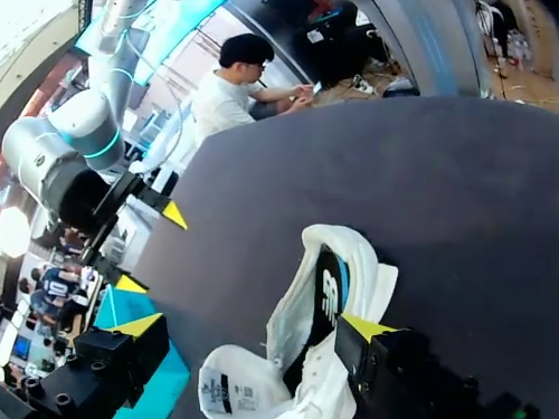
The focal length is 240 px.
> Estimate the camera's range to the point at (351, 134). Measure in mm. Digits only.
416
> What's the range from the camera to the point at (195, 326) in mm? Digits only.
423
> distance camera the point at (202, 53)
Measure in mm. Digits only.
2984
